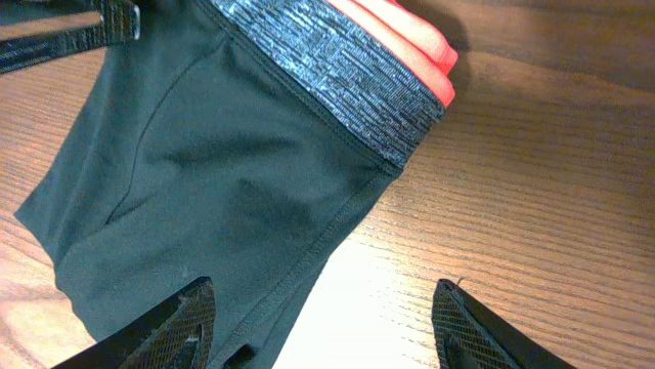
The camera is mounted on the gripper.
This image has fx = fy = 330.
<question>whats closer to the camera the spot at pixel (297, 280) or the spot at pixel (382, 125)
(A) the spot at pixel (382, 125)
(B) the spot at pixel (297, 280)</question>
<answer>A</answer>
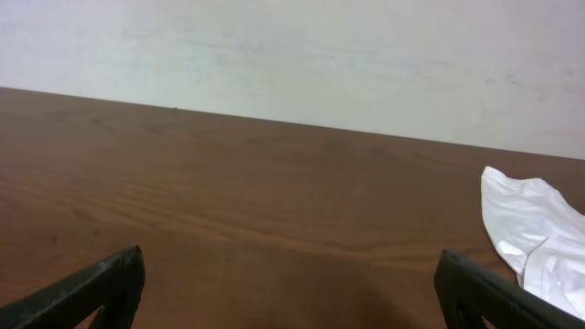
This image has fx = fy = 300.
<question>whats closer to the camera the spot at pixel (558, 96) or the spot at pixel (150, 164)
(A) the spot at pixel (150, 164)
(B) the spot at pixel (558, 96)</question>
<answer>A</answer>
